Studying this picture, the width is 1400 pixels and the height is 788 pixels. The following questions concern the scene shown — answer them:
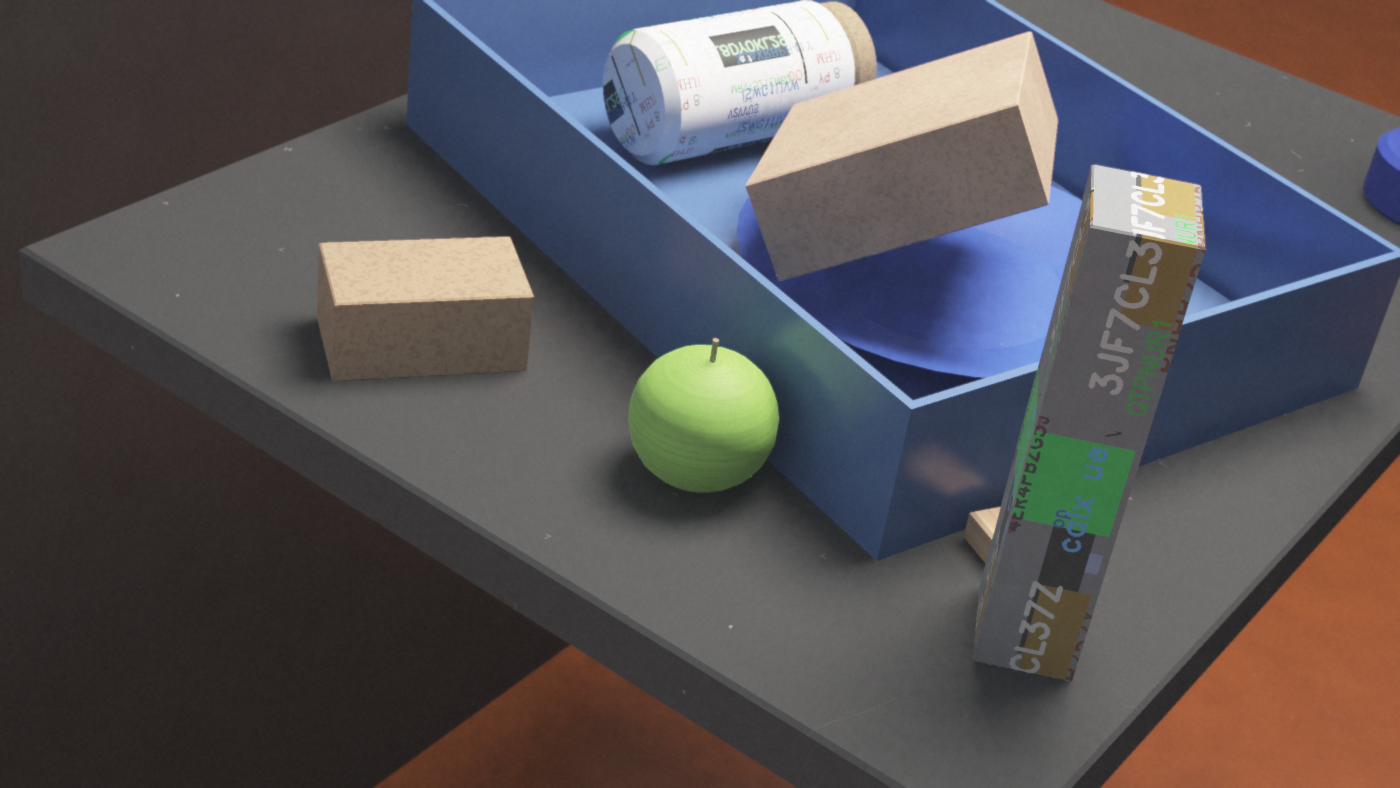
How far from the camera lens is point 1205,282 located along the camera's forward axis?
3.429 ft

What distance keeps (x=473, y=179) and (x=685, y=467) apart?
0.276 meters

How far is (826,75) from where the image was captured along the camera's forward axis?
108.1 cm

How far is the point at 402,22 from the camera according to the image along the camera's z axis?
130.9cm

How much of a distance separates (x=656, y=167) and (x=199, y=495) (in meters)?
0.454

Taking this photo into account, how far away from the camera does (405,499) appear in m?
0.833

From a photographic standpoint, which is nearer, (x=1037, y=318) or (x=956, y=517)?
(x=956, y=517)

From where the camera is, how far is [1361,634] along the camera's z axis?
204.5 centimetres

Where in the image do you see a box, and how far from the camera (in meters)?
[1088,417], 0.716 meters

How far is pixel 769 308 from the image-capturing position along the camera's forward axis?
2.782 feet

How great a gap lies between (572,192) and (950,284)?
0.629 feet

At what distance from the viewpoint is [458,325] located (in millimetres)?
882

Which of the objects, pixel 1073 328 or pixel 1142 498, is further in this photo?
pixel 1142 498

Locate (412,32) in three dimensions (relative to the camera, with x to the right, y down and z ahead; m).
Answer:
(-0.147, -0.185, 1.052)

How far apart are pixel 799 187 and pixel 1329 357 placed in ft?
0.871

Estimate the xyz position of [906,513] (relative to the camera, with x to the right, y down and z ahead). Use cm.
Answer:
(8.3, 4.8, 82.2)

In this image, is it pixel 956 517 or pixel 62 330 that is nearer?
pixel 956 517

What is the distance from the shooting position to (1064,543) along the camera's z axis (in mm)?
747
